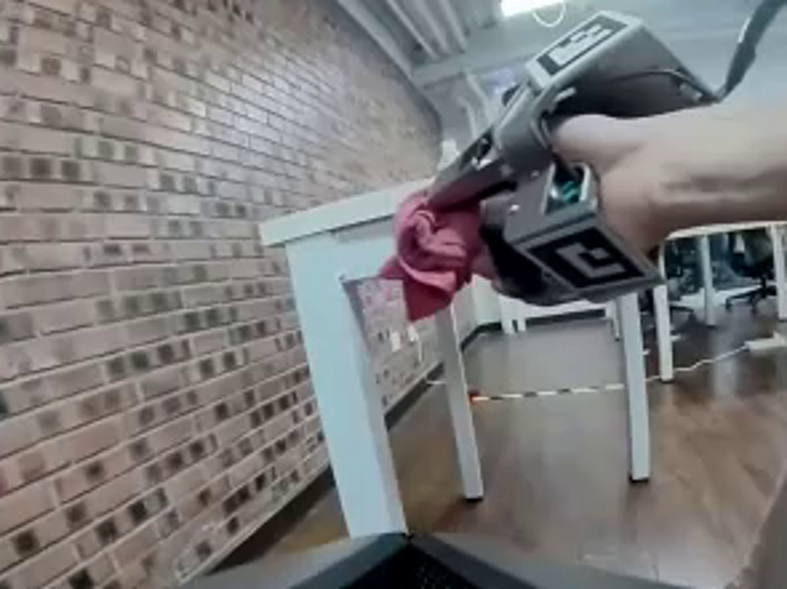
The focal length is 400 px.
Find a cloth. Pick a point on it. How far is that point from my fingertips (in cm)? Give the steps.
Where the fingertips would meet: at (429, 523), depth ≈ 11.0 cm
Cloth: at (436, 254), depth ≈ 28.4 cm
Forward = object depth - fingertip depth = 28.4 - 11.0 = 17.4 cm
Right of the fingertips ≈ 1.7 cm
Down from the fingertips ≈ -11.4 cm
Straight-line distance = √(forward² + right² + down²) = √(17.4² + 1.7² + (-11.4)²) = 20.9 cm
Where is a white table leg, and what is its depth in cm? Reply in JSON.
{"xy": [662, 307], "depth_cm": 173.0}
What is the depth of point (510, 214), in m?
0.204
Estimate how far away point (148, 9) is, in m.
0.822
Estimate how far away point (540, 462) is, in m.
1.339
